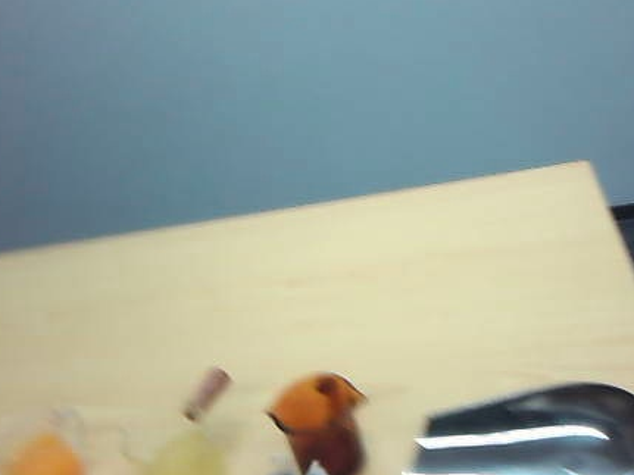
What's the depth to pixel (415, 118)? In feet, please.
That's 6.0 ft.
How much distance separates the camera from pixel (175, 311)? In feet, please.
That's 2.5 ft.
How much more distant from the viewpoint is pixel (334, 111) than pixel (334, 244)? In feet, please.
It's 3.4 ft farther away.
